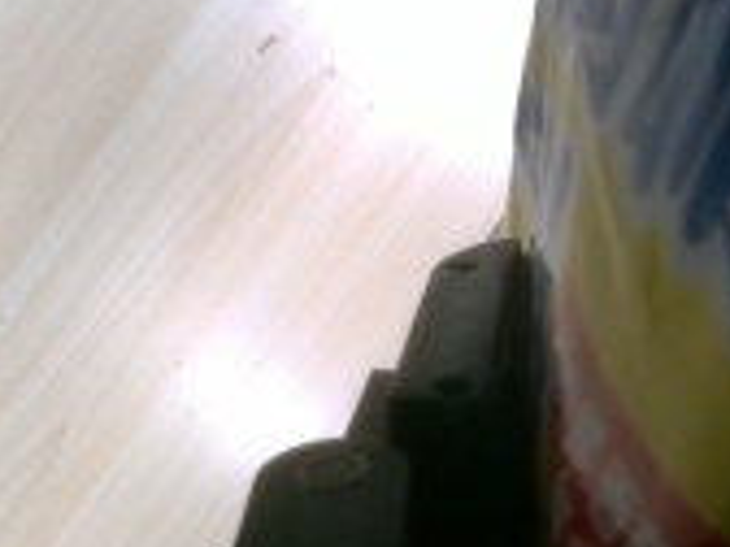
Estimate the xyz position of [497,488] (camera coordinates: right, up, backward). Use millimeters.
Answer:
(12, -20, -86)

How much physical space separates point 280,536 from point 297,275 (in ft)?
0.56

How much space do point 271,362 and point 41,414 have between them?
0.174ft

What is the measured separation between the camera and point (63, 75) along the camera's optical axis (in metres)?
0.20

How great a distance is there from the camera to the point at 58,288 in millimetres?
217

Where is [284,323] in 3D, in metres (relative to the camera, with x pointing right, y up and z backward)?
(-0.019, -0.013, -0.247)

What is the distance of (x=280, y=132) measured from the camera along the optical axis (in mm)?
220

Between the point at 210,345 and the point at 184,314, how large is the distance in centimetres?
1.2

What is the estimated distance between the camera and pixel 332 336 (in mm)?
256

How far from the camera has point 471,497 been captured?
0.284ft

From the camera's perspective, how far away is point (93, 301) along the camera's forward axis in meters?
0.22

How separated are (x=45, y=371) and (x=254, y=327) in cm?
4.7

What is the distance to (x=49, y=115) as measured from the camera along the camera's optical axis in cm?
19.9

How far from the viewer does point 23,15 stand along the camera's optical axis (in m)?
0.19

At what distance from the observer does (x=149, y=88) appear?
20.3 cm

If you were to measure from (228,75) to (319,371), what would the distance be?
0.09m

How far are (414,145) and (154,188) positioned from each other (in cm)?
6.2

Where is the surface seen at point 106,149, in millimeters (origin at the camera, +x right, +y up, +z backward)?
(-51, 25, -206)
